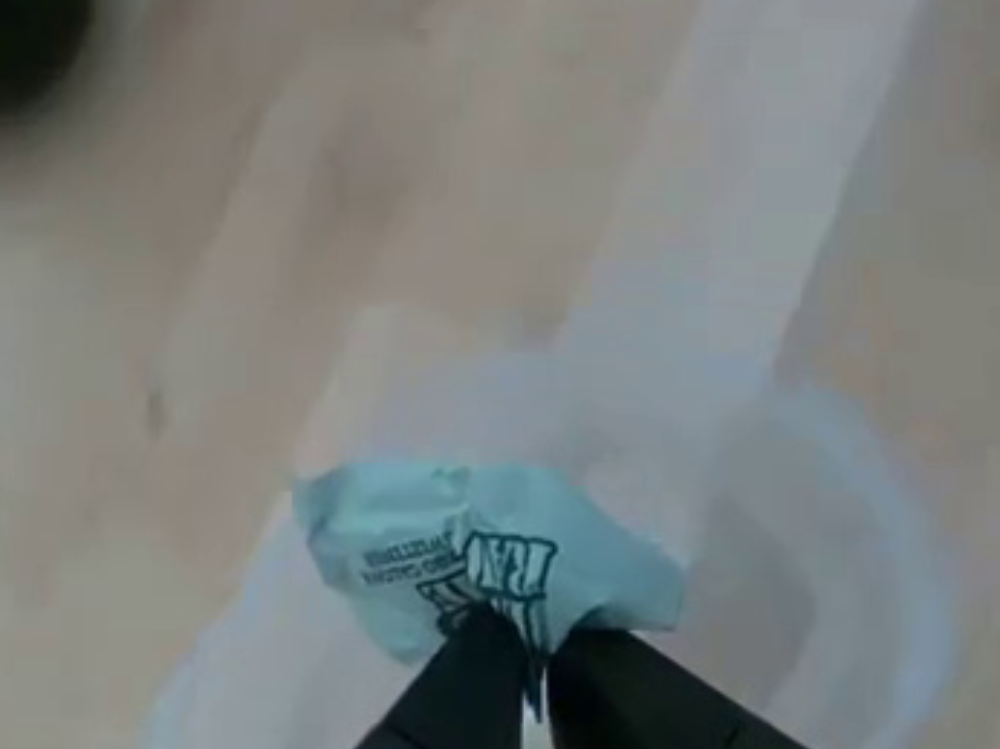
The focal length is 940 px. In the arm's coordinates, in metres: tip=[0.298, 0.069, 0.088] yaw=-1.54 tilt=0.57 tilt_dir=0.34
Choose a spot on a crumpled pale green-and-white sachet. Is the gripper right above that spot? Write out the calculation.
Crumpled pale green-and-white sachet: at (475, 562)
Going straight down, the gripper lands at: (572, 637)
Gap right in the picture ≈ -0.005 m
Gap up in the picture ≈ 0.007 m
Picture right, in the arm's axes = (cos(yaw), sin(yaw)) = (cos(-1.54), sin(-1.54)) = (0.031, -1.000)
Picture up, in the arm's axes = (-sin(yaw), cos(yaw)) = (1.000, 0.031)
Move = gap right × picture right + gap up × picture up = -0.005 × (0.031, -1.000) + 0.007 × (1.000, 0.031) = (0.007, 0.005) m
New position = tip + move = (0.298, 0.069) + (0.007, 0.005) = (0.305, 0.074) m
Length of the move = √(0.007² + 0.005²) = 0.009 m
Lined up (within 0.02 m)? 0.009 < 0.02, so yes
